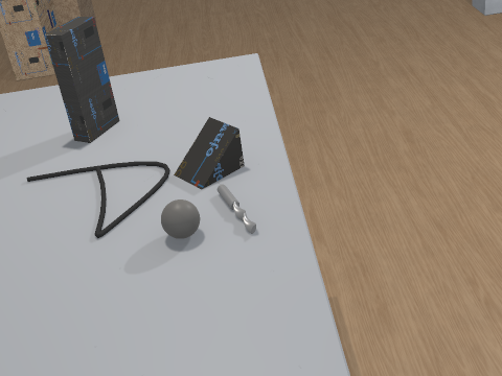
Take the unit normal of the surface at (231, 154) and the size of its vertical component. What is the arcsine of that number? 1 degree
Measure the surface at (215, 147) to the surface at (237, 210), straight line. 11.5 cm
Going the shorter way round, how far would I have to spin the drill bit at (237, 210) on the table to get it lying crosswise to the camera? 67 degrees
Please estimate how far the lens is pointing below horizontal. 31 degrees
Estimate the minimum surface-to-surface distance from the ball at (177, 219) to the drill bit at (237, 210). 4.3 cm
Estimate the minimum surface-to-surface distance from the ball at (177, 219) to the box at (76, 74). 27.8 cm
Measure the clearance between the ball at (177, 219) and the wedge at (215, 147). 7.5 cm
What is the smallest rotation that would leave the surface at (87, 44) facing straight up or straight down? 90 degrees
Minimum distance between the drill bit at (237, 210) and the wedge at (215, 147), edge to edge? 2.4 cm
